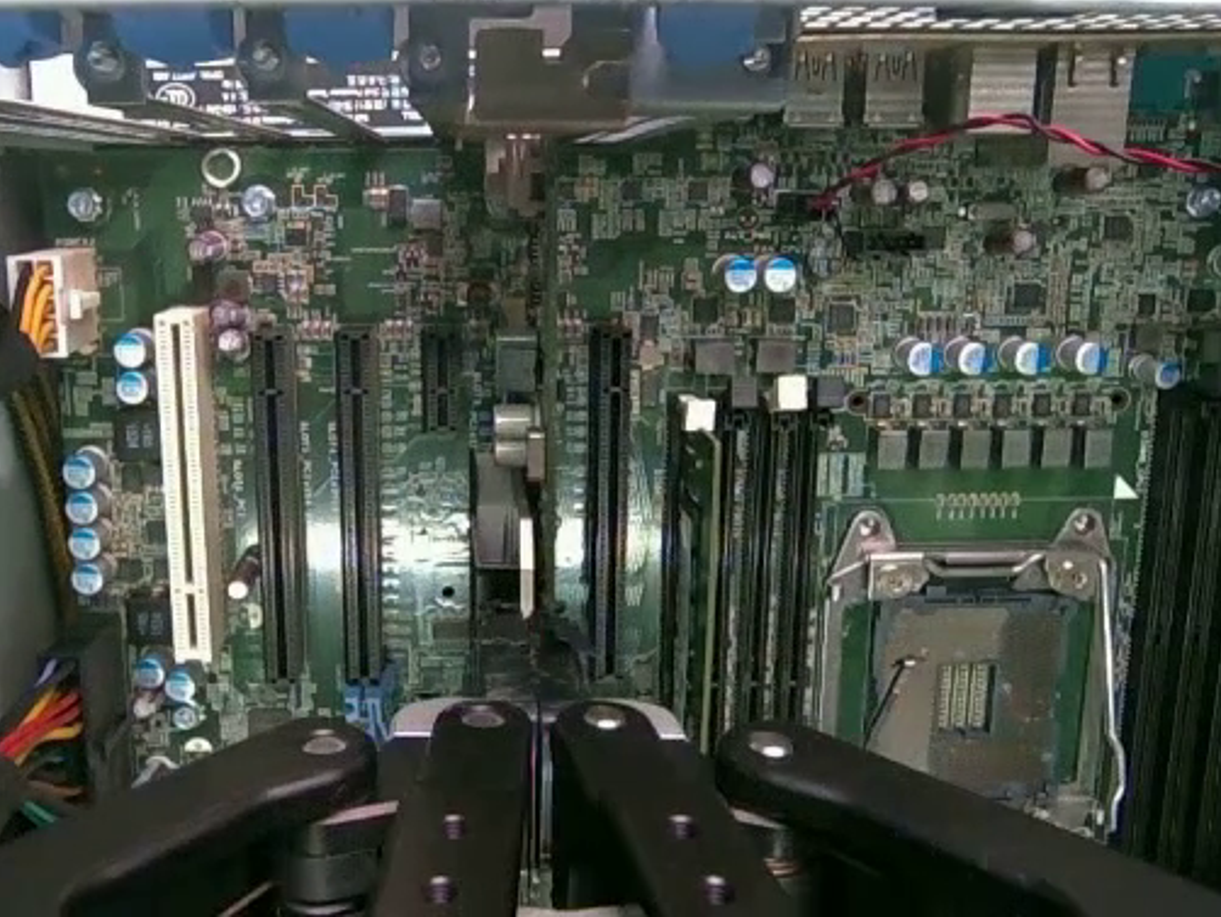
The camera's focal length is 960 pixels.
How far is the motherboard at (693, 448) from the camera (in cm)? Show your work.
Physical size ≈ 27.6 cm
Opposite edges: (61, 399), (1154, 485)
Size in the image = sqrt((1154 - 61)^2 + (485 - 399)^2) = 1096 px
Depth = focal length * physical size / size in the image = 960 * 27.6 / 1096 = 24.2 cm
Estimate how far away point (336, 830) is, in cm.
9.3
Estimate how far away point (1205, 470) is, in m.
0.239
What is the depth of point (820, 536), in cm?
24.3
